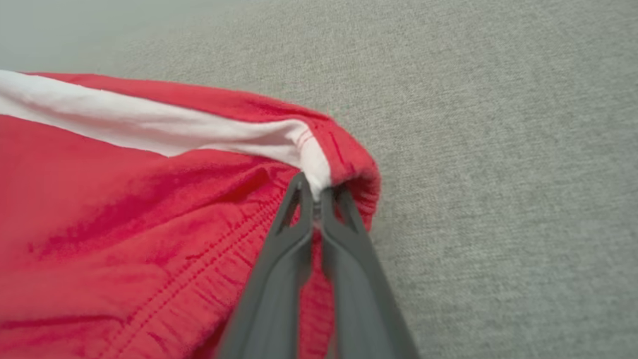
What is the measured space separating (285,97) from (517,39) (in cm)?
12.0

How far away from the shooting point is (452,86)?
0.531 ft

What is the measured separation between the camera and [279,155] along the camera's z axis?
135 millimetres

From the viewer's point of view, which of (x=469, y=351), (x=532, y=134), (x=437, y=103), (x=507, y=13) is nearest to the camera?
(x=469, y=351)

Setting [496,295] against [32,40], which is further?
[32,40]

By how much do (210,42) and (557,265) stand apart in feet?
0.829

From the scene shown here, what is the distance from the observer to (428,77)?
6.65 inches

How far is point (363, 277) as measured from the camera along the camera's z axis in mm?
69

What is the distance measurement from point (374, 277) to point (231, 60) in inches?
7.79

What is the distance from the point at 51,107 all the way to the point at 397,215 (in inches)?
7.63

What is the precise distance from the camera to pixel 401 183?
13.7 cm

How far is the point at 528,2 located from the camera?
0.618 ft

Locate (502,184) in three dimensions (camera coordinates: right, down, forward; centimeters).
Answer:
(6.6, 0.2, 12.8)

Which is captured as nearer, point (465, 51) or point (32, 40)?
point (465, 51)

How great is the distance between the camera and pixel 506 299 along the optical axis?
0.107 m

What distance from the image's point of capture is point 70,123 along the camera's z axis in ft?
0.608

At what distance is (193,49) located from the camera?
258mm

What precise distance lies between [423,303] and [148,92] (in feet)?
0.475

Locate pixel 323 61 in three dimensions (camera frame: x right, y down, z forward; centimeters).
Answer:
(0.3, -6.8, 19.8)

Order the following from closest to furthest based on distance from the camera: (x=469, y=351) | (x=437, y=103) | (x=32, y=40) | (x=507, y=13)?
(x=469, y=351), (x=437, y=103), (x=507, y=13), (x=32, y=40)

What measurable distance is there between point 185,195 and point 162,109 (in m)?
0.042

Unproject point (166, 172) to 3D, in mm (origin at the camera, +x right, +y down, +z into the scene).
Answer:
(-65, -3, 147)
